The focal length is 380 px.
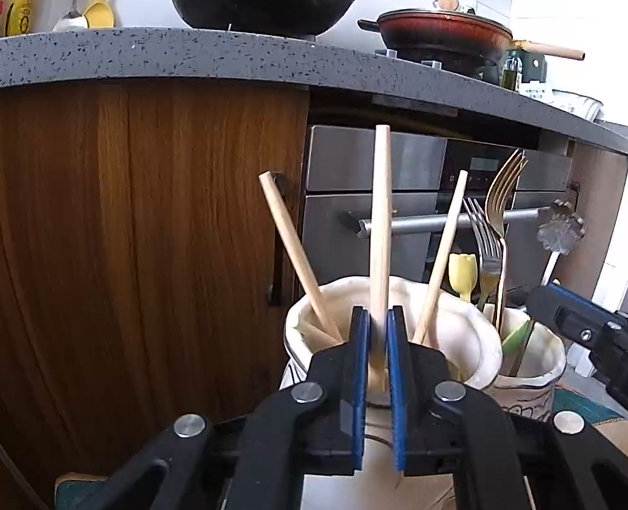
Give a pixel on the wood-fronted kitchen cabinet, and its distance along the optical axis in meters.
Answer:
(103, 225), 0.328 meters

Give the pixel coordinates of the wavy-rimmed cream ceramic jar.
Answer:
[373, 415]

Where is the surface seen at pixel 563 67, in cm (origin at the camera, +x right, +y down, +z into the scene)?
(81.5, -62.6, 93.9)

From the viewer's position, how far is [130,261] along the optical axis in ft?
1.162

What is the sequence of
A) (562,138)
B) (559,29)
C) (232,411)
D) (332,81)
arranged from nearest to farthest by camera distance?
(332,81) → (232,411) → (562,138) → (559,29)

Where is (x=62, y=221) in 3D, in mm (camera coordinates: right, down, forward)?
(-248, -26, 306)

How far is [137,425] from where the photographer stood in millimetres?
428

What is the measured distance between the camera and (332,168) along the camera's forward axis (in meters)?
0.413

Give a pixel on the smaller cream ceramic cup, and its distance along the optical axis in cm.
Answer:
[532,366], 19.7 cm

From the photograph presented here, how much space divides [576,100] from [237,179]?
0.958 m

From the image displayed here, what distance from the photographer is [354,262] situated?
477 millimetres

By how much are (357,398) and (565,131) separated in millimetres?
687

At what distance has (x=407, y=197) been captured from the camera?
0.475m

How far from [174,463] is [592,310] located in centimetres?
17.5

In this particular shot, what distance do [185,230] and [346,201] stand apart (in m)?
0.187

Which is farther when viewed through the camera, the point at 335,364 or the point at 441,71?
the point at 441,71

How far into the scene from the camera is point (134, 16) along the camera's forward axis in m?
0.666

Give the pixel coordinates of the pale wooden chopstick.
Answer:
[379,219]

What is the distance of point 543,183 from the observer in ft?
1.993

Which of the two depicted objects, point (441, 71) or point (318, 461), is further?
point (441, 71)

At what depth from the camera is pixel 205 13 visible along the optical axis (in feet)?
1.635
